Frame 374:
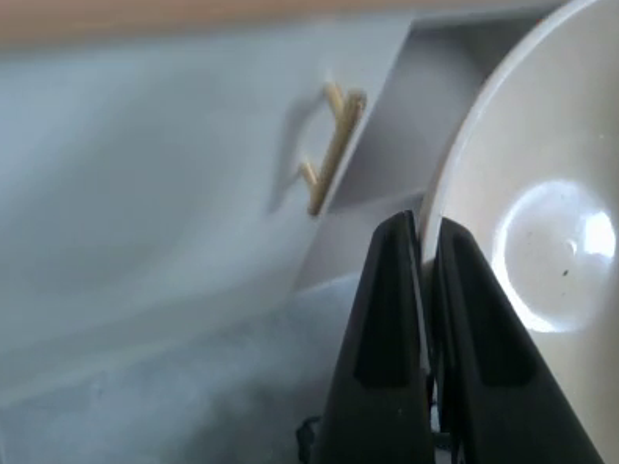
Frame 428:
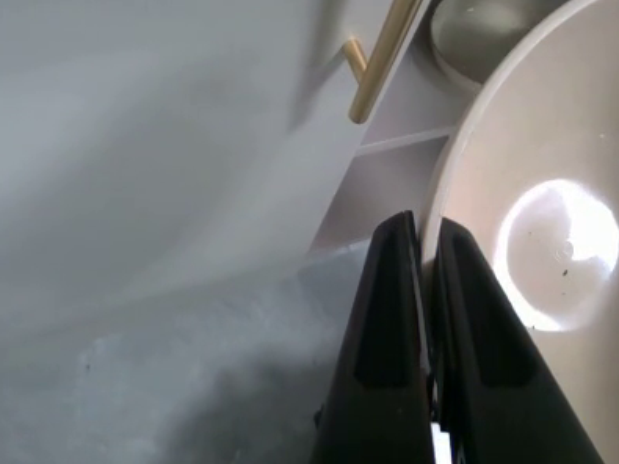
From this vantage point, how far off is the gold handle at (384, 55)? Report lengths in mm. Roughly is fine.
245mm

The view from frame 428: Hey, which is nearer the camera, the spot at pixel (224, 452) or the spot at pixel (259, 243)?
The spot at pixel (259, 243)

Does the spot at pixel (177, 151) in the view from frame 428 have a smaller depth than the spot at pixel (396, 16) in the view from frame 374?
No

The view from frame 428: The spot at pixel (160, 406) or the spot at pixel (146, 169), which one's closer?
The spot at pixel (146, 169)

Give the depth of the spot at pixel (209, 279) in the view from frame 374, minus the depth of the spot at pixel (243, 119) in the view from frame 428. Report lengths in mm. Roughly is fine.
246mm

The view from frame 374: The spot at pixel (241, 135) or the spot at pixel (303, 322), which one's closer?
The spot at pixel (241, 135)

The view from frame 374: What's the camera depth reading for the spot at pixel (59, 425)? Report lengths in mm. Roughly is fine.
779mm

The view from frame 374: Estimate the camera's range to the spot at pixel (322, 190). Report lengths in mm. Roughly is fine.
368mm

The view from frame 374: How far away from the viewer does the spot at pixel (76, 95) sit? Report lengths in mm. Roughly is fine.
234mm

